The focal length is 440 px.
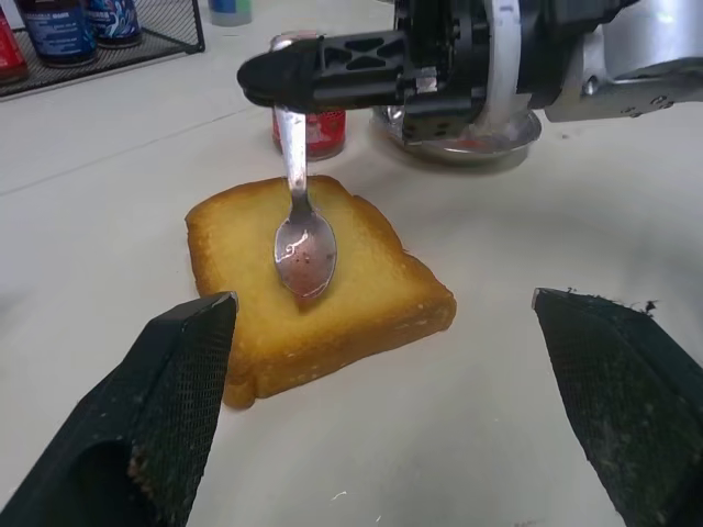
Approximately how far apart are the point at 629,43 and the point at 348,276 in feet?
0.499

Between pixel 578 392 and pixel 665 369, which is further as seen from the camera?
pixel 578 392

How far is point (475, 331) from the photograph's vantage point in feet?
0.776

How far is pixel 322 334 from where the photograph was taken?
19.6cm

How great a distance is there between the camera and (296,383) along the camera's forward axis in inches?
7.86

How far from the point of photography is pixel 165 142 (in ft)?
1.152

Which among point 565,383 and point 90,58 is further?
point 90,58

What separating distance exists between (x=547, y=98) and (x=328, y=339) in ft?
0.469

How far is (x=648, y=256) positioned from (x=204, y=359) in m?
0.302

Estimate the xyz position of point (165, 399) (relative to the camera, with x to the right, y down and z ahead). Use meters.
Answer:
(-0.028, 0.020, 0.065)

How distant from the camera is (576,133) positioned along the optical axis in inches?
16.23

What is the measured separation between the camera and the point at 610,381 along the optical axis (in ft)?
0.238

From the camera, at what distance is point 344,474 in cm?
17.5

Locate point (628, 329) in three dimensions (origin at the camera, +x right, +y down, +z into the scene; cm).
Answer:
(4.5, 1.0, 7.1)

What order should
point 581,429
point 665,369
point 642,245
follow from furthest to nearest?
point 642,245, point 581,429, point 665,369

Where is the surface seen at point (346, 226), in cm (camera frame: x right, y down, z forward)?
(-0.2, -2.3, 24.7)

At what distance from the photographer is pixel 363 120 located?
408mm

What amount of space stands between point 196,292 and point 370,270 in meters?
0.096

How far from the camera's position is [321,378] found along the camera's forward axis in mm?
209

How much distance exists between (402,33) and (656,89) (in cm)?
10.7

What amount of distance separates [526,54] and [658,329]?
0.137 metres

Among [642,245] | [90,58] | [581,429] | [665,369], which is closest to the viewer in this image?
[665,369]

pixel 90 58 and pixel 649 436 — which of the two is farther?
pixel 90 58
